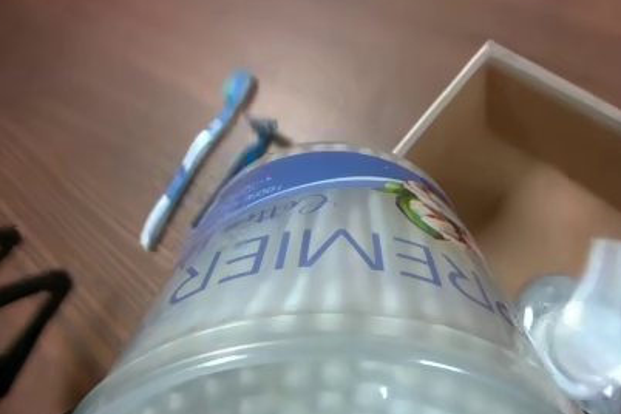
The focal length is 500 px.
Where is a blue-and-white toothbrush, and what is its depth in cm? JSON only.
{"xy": [241, 85], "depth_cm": 46.3}
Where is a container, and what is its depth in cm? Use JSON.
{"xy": [326, 382], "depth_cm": 6.8}
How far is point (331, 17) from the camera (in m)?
0.467
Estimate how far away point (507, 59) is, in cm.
29.9
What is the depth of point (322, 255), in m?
0.081
